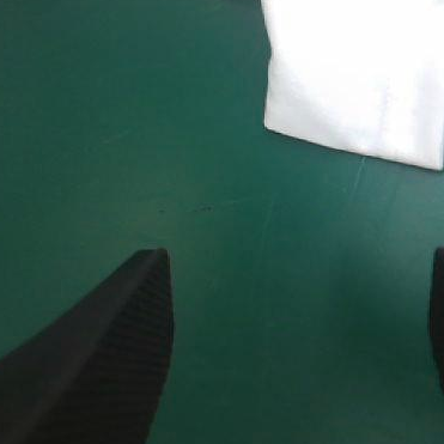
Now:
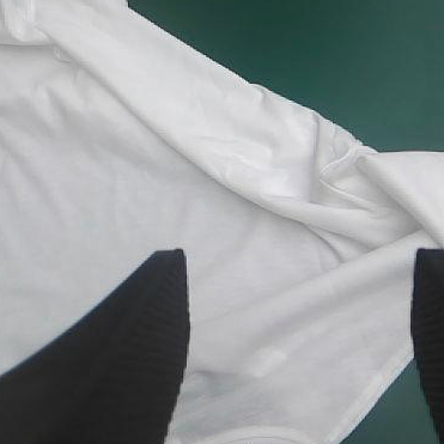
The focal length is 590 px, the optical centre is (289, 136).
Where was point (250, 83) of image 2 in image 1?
out of view
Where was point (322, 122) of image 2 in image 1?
out of view
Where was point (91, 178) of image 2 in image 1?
out of view
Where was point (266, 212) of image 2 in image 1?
out of view
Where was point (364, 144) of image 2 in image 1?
out of view
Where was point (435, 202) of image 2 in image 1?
out of view
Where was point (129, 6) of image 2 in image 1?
out of view
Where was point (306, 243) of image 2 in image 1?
out of view
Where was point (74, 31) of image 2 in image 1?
out of view
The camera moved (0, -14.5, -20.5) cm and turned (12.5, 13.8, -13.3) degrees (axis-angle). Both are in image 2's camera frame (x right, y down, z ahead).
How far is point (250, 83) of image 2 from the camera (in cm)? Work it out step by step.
Match in image 1: out of view, so can't triangulate
Depth: about 52.3 cm
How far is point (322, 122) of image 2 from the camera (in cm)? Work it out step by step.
Match in image 1: out of view, so can't triangulate
Depth: about 49.9 cm
